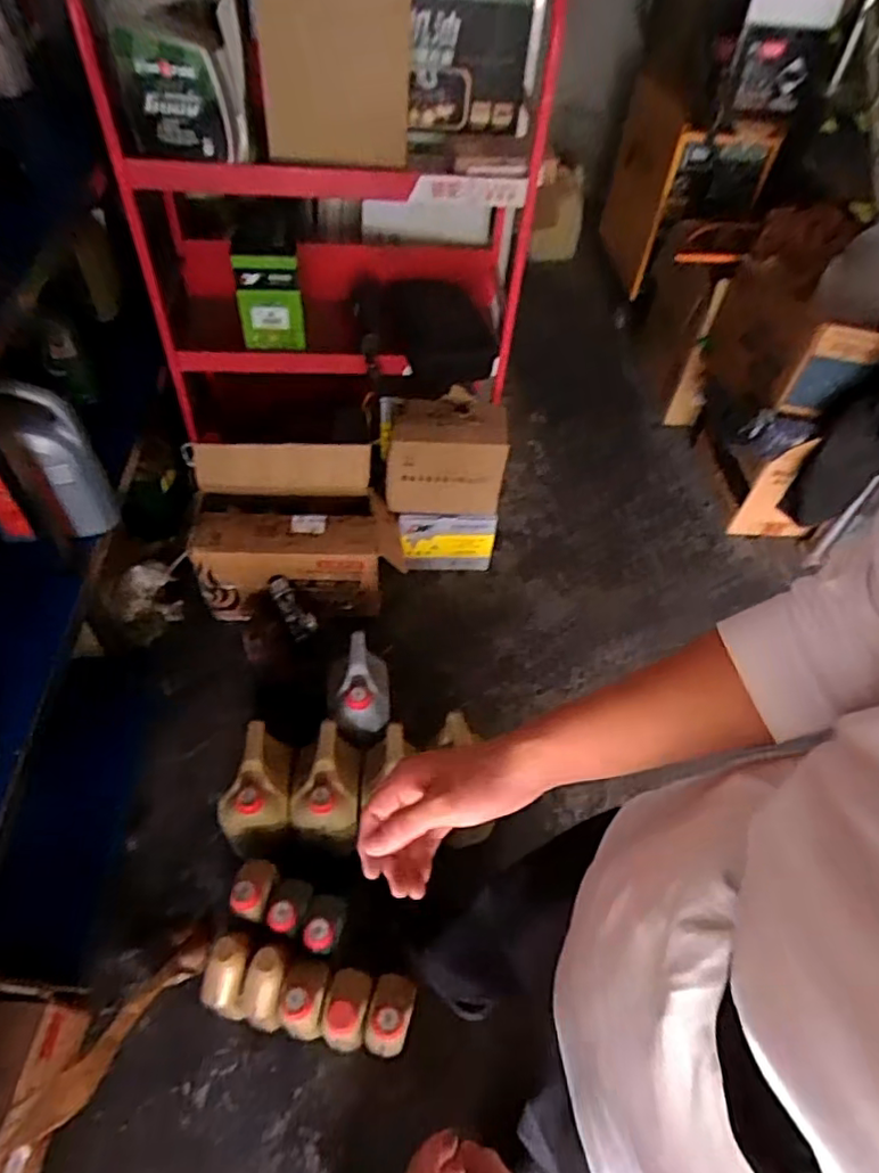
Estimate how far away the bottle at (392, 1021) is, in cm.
106.4
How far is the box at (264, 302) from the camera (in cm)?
151.2
